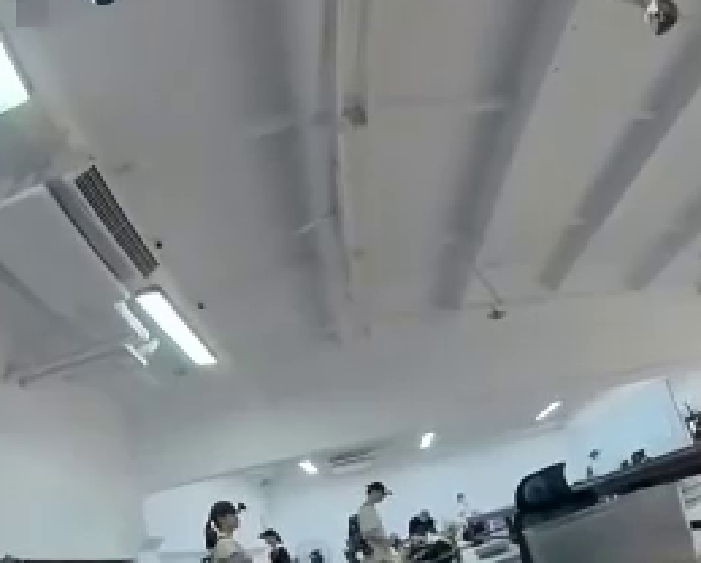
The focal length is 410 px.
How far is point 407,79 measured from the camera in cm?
273.7

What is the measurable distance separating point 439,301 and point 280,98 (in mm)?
3115

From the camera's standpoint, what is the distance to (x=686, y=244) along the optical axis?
3.953 metres

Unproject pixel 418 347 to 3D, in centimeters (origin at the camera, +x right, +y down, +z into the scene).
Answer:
(78.0, 77.2, 482.6)

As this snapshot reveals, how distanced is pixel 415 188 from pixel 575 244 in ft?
7.123

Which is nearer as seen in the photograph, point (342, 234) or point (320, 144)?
point (320, 144)

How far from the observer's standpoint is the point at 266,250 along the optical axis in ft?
12.109

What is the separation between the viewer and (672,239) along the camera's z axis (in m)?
4.145

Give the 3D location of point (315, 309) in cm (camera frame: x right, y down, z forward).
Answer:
(-37.0, 29.1, 449.1)

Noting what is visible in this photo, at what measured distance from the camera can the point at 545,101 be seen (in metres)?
2.708

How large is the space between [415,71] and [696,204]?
366.7cm

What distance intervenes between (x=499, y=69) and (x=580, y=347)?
3.621 m

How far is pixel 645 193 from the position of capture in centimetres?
362.8

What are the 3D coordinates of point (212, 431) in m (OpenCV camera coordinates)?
(-1.590, 1.550, 4.471)

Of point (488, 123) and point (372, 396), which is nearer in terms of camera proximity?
point (488, 123)

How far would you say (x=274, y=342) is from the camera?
4836 millimetres

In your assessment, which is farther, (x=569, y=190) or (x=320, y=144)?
(x=569, y=190)

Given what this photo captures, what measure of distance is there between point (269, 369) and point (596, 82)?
4.264 meters

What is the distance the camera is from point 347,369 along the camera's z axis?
4.745m

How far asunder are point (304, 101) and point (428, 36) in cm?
84.1

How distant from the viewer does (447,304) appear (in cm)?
505.3

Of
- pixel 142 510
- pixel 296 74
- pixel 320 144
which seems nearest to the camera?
pixel 296 74

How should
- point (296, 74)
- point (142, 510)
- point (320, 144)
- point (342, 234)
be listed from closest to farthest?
point (296, 74)
point (320, 144)
point (342, 234)
point (142, 510)
